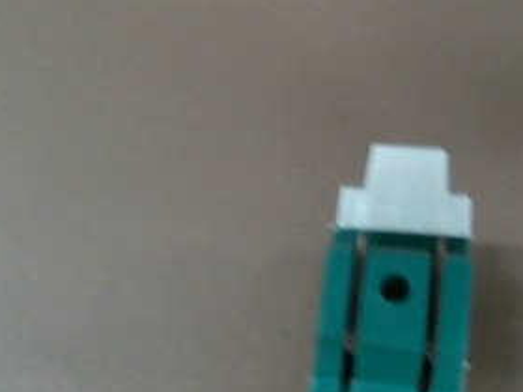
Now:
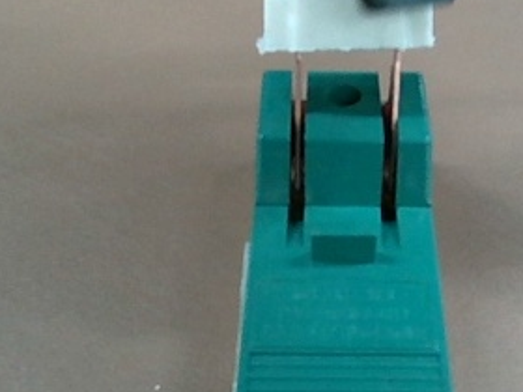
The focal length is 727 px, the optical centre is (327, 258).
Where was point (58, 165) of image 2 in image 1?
[152, 243]
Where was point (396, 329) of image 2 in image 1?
out of view
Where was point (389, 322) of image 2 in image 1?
out of view
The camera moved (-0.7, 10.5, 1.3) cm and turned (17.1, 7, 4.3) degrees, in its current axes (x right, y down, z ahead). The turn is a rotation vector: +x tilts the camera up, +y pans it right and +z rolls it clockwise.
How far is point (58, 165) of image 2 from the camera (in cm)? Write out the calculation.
Match in image 1: (152, 243)
Lens distortion: small
With the camera's turn undone = (152, 243) rotated by (-17.1, -7, -4.3) degrees = (52, 487)
Disparity in y = 487 - 165 = 322 px
Pixels from centre = 487 - 258 = 229 px
Depth = (focal length * move down - pixels from centre * move ahead) / disparity = (727 * 10.5 - 229 * 1.3) / 322 = (7633.5 - 297.7) / 322 = 7335.8 / 322 = 22.8 cm
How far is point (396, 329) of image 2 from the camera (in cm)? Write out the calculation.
Match in image 1: out of view, so can't triangulate
Estimated depth: about 15.0 cm
